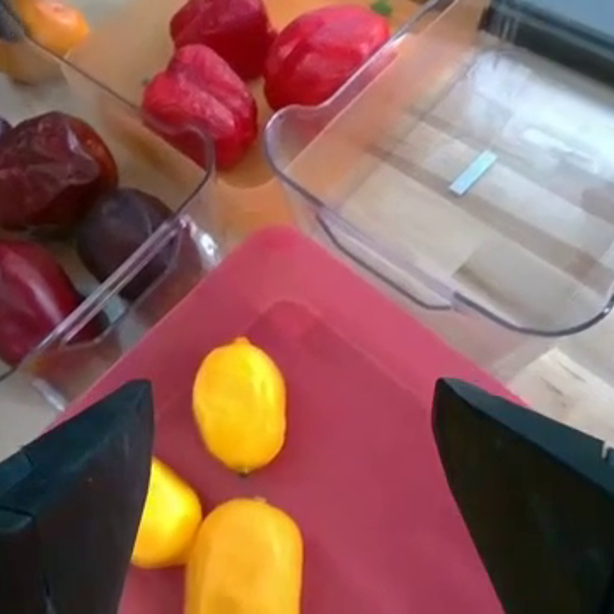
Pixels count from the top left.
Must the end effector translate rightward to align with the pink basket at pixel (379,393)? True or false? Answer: true
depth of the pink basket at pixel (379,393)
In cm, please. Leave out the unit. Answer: 31
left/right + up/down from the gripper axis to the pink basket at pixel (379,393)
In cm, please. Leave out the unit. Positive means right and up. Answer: (6, -10)
